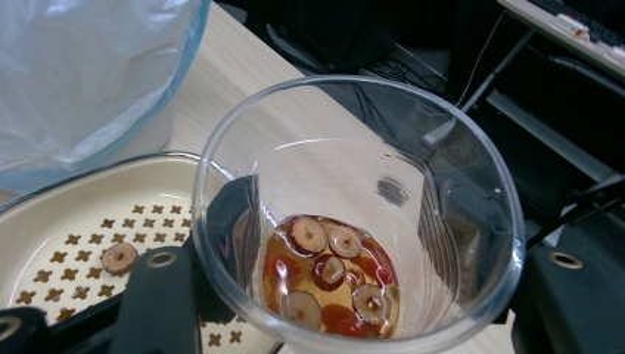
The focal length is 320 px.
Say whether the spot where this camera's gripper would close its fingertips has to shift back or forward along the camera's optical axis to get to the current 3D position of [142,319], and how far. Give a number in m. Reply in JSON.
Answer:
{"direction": "back", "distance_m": 0.062}

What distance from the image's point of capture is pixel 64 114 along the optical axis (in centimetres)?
22.0

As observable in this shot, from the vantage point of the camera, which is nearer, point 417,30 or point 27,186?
point 27,186

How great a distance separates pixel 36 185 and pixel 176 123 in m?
0.17

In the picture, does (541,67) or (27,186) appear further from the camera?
(541,67)

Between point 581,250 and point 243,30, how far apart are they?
6.603 feet

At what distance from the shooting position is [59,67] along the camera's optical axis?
0.19 metres

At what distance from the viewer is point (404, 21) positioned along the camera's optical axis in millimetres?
1953

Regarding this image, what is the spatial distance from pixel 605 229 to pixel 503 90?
1.63 metres

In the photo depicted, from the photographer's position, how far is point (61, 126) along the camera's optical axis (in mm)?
226

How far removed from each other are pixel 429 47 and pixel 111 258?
92.33 inches

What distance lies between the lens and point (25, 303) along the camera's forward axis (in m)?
0.15

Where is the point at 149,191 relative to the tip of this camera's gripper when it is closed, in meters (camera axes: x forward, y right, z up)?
(0.097, -0.115, -0.003)

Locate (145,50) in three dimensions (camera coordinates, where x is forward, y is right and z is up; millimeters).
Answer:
(222, -116, 88)

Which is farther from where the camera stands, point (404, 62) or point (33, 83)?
point (404, 62)

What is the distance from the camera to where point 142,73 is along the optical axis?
235 millimetres

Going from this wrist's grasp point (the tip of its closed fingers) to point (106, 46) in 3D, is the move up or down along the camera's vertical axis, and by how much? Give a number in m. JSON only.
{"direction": "up", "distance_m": 0.087}

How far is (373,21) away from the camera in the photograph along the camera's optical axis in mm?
1648

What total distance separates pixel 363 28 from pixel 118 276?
5.592 ft

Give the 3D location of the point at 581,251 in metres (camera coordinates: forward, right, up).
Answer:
(1.676, 1.421, -0.395)

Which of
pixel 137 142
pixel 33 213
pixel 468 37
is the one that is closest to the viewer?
pixel 33 213

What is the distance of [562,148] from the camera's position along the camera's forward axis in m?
1.24

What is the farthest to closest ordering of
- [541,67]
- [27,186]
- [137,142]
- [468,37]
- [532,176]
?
[468,37] > [532,176] > [541,67] > [137,142] > [27,186]

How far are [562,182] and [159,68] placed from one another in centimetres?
133.8

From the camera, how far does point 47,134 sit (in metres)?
0.23

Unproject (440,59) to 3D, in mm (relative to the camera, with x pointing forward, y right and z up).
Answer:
(2133, 855, 782)

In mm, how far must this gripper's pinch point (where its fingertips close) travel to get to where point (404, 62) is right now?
2381
